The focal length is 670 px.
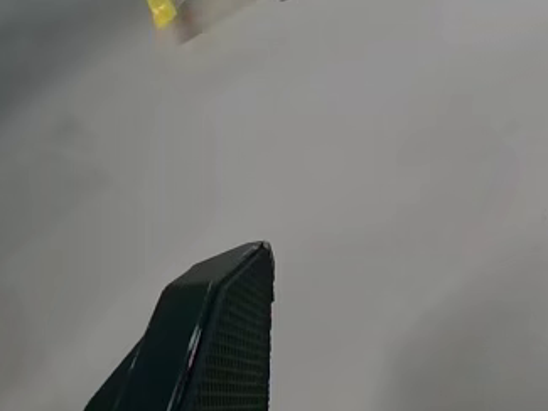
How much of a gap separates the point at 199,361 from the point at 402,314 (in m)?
0.104

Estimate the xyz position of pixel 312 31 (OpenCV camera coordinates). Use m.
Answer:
(0.016, -0.072, 0.272)

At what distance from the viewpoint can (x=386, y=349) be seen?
0.159 metres

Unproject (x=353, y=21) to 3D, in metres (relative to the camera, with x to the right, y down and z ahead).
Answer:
(0.032, -0.075, 0.267)

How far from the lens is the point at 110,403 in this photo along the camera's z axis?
6.8 cm

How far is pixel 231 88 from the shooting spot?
268 mm

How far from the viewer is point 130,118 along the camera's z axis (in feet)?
0.921

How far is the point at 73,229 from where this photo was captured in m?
0.251

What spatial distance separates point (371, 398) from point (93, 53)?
0.233 metres

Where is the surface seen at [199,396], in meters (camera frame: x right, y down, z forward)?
(-0.007, 0.019, 0.069)

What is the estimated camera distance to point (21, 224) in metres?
0.264

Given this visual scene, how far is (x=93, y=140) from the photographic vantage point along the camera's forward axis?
0.922ft

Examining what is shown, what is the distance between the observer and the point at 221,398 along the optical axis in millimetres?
75

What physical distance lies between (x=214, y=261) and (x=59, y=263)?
165 millimetres

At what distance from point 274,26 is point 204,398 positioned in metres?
0.235

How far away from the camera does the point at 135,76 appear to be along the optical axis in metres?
0.299
